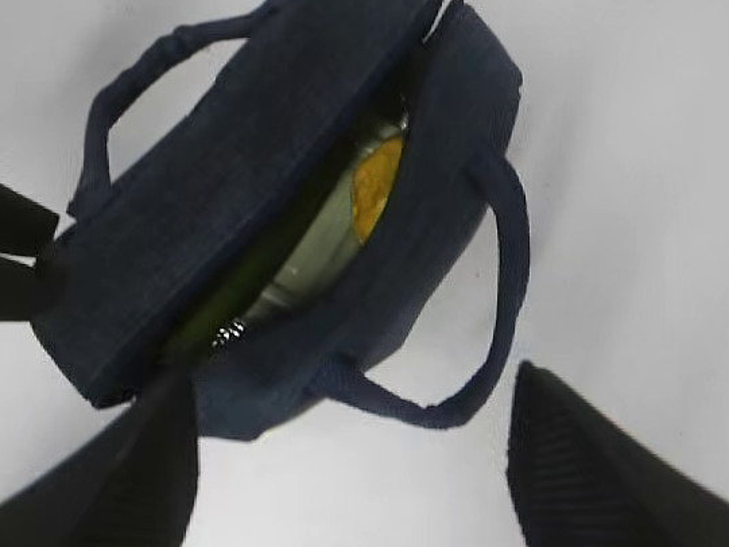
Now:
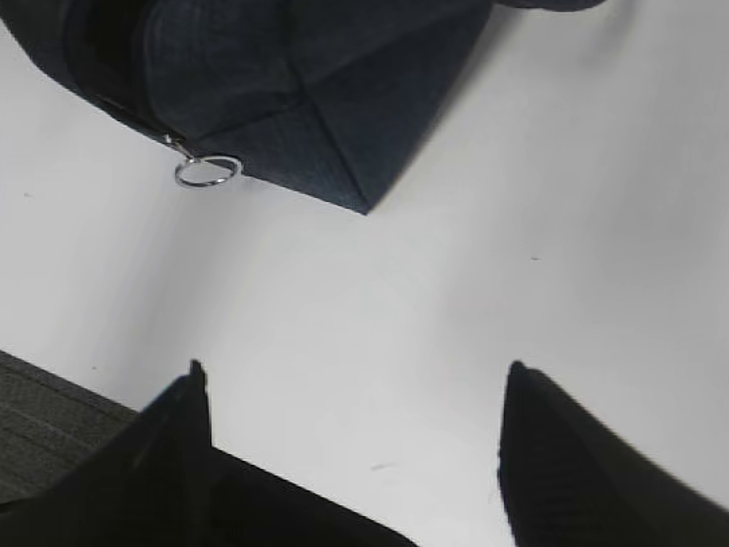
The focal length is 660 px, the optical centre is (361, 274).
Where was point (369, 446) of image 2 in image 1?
out of view
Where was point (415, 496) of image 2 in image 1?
out of view
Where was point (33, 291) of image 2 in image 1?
out of view
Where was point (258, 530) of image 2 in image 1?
out of view
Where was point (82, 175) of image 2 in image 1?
[22, 333]
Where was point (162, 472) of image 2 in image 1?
on the gripper
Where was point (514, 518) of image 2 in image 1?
on the gripper
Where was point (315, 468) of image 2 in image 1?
out of view
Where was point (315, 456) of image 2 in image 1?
out of view
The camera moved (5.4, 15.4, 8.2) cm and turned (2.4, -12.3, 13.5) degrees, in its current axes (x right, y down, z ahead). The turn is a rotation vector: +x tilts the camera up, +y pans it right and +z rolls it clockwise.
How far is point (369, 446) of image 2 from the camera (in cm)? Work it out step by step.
Match in image 1: out of view, so can't triangulate
Estimated depth ≈ 31.7 cm
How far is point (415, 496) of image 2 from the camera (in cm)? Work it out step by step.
Match in image 1: out of view, so can't triangulate
Estimated depth ≈ 30.8 cm
